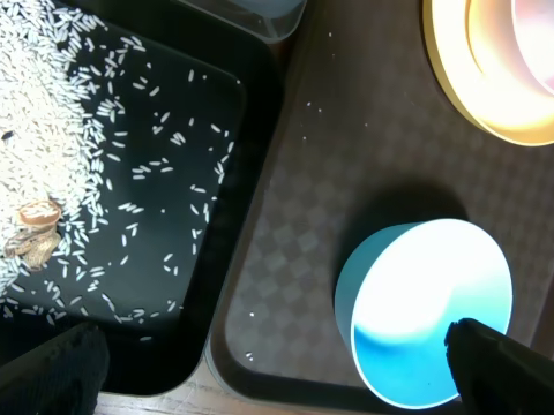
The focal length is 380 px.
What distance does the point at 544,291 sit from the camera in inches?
12.67

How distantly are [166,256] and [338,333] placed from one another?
131 millimetres

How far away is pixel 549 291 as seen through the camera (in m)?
0.323

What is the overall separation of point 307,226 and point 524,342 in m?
0.232

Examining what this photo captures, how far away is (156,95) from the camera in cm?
20.7

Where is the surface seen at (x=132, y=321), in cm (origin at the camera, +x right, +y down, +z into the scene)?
(-8.4, 6.6, 21.7)

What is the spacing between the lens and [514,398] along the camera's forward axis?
6.3 centimetres

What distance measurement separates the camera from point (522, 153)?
0.297 meters

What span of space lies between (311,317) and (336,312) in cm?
1.8

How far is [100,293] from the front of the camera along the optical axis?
209 millimetres

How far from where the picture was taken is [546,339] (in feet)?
1.053

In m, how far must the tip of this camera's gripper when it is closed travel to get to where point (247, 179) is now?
0.130

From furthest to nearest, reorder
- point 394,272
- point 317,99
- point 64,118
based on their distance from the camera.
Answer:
1. point 394,272
2. point 317,99
3. point 64,118

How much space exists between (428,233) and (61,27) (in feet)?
0.788

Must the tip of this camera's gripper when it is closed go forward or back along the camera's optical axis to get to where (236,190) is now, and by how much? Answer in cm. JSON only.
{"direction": "forward", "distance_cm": 12.3}

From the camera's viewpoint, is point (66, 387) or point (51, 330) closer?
point (66, 387)

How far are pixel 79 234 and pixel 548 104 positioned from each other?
0.344 m

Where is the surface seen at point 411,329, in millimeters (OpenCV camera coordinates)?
(99, 90, 277)

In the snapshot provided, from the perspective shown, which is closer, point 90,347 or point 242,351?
point 90,347

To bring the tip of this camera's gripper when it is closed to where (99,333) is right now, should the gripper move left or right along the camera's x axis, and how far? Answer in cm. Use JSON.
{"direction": "left", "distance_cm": 4.3}

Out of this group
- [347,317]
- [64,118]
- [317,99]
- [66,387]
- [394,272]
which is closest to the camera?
[66,387]

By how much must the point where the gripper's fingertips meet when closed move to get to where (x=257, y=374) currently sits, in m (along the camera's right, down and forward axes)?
(-0.011, 0.075, 0.150)

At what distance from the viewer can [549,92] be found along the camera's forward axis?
240 mm

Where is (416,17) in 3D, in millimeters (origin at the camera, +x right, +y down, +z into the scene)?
(94, -129, 253)

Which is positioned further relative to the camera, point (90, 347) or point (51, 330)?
point (51, 330)

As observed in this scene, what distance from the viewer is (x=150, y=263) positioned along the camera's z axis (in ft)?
0.709

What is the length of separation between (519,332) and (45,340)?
0.355 meters
